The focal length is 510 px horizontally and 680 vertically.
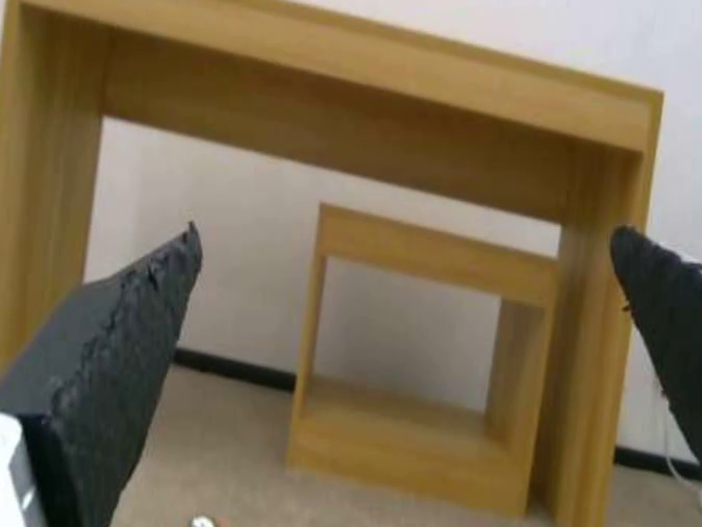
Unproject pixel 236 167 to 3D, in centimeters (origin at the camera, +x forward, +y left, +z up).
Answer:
(171.5, 39.0, 24.6)

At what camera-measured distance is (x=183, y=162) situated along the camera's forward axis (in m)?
1.712

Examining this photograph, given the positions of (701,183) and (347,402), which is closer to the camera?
(347,402)

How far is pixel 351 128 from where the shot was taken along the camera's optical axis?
1392 mm

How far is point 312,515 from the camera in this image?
41.44 inches

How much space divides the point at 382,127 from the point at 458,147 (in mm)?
217

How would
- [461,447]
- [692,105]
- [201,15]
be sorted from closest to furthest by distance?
[201,15] < [461,447] < [692,105]

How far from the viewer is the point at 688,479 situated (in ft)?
5.630

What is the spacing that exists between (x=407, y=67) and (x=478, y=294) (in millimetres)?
827

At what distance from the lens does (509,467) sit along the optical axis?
1.245 m

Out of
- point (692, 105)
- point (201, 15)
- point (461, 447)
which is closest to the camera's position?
point (201, 15)

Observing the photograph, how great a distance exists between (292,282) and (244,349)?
0.767 feet

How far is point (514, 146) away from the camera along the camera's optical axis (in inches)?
54.67

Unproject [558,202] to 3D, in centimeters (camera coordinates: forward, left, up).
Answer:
(140.3, -59.0, 13.0)

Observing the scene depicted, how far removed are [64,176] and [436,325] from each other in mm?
1155

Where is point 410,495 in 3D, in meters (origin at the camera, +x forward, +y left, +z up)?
(1.211, -0.144, -0.420)

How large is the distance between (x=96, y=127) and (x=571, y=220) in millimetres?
1321

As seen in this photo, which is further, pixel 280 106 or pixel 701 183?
pixel 701 183

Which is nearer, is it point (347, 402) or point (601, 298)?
point (601, 298)

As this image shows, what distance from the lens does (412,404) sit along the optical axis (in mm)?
1514

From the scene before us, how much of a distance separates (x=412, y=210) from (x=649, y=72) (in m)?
0.889

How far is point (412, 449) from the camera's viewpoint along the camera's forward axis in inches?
48.36

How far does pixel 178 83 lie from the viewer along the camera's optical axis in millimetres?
1391
